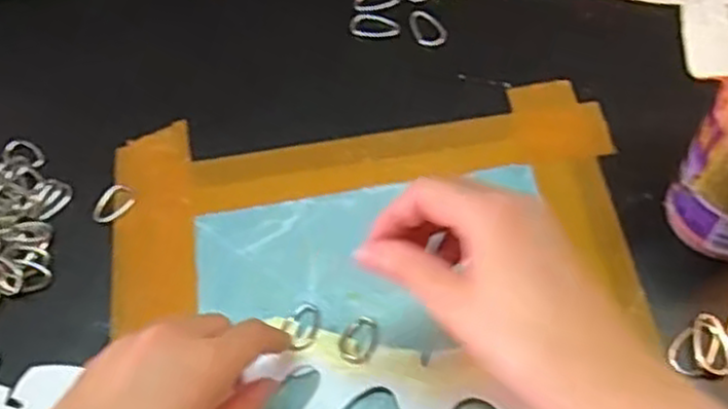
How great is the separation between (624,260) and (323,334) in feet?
0.585

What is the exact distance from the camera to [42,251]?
18.36 inches

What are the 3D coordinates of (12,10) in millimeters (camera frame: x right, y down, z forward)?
(-269, -149, 591)

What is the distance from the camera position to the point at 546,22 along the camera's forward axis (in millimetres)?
539

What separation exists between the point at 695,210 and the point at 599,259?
5.9 cm

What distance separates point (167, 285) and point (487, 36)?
0.900 ft

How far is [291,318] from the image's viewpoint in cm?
43.1

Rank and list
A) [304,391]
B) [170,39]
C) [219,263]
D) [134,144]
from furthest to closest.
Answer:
[170,39], [134,144], [219,263], [304,391]

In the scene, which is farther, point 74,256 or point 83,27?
point 83,27

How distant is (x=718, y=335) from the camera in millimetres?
411

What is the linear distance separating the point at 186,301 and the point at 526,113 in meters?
0.246

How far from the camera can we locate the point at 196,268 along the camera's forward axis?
457mm

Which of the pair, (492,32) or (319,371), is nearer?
(319,371)

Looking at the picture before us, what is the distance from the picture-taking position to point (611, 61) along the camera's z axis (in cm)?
51.3

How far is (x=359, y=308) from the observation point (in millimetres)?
435

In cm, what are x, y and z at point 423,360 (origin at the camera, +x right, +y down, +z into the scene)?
(3.2, 8.3, 41.3)

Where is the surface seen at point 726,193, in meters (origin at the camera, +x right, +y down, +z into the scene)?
(0.184, -0.005, 0.391)

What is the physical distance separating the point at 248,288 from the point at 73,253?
11.3 centimetres

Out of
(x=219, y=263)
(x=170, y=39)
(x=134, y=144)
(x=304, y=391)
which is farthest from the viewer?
(x=170, y=39)

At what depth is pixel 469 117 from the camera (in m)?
0.509

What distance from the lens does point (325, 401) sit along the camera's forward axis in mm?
403

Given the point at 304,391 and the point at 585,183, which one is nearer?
the point at 304,391

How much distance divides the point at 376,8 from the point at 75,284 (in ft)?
0.925
